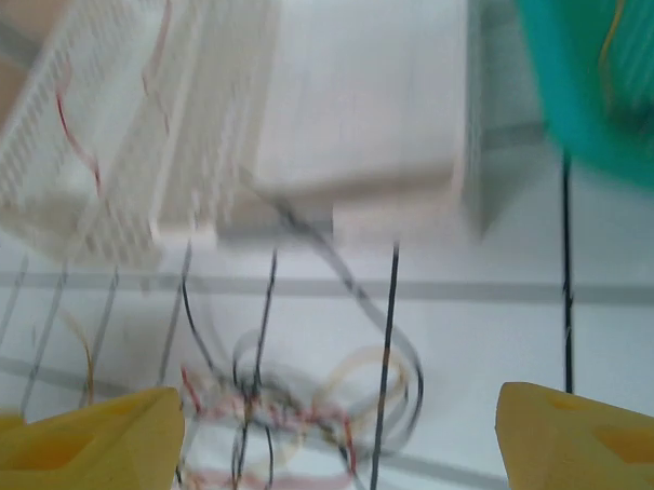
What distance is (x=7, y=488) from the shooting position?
0.059 metres

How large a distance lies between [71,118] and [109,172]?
256 millimetres

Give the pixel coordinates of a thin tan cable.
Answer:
(611, 30)

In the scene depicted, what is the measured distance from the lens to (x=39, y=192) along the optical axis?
1.699ft

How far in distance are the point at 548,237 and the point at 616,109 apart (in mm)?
81

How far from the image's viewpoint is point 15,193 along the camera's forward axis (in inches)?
19.64

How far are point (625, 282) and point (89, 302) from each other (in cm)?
45.9

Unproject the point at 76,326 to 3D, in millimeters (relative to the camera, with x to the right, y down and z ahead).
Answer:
(-260, 85, 439)

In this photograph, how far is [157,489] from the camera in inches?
3.22

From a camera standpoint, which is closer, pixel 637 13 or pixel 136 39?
pixel 637 13

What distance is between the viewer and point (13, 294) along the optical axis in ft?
1.734

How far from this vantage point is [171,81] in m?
0.363

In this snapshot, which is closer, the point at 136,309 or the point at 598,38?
the point at 598,38

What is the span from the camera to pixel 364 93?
0.335 metres

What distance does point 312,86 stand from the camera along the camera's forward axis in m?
0.366

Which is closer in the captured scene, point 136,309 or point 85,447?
point 85,447

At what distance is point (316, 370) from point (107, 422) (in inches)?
8.63

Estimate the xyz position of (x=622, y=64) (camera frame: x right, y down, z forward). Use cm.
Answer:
(16.9, -10.4, 24.3)
